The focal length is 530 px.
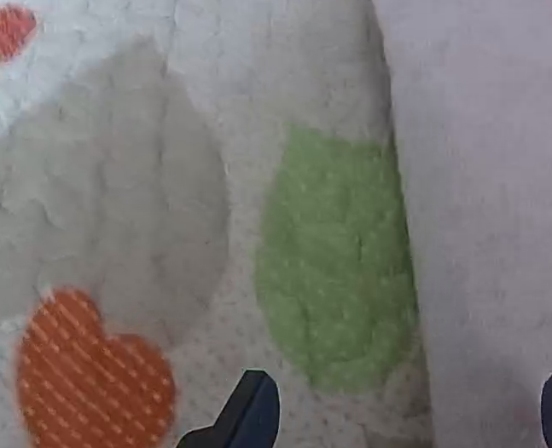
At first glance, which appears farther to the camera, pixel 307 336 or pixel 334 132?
pixel 334 132

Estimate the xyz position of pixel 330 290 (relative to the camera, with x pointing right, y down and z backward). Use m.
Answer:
(0.017, 0.021, -0.167)

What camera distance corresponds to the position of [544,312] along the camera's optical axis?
125 millimetres

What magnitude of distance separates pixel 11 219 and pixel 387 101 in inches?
5.97

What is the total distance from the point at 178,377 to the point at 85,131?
0.331 feet

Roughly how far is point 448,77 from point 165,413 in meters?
0.137

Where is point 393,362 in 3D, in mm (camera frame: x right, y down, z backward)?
(36, 43, -156)

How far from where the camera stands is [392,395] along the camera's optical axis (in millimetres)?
151

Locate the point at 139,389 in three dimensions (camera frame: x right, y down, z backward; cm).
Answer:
(-4.3, 4.9, -15.1)

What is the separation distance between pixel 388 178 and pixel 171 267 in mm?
82

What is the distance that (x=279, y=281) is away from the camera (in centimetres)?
16.8

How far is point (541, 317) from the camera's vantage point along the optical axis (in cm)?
12.5

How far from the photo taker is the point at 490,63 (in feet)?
0.518

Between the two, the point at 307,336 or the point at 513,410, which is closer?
the point at 513,410

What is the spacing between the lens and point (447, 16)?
6.75 inches

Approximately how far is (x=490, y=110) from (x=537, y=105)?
1.6 cm

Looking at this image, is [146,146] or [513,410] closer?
[513,410]

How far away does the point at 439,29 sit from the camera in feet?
0.557

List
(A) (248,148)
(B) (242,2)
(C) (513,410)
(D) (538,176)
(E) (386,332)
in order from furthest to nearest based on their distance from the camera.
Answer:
1. (B) (242,2)
2. (A) (248,148)
3. (E) (386,332)
4. (D) (538,176)
5. (C) (513,410)

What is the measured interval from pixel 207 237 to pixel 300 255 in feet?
0.104

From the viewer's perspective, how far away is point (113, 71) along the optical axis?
20.9 cm

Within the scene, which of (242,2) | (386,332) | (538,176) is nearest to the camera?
(538,176)

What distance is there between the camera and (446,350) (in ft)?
0.434
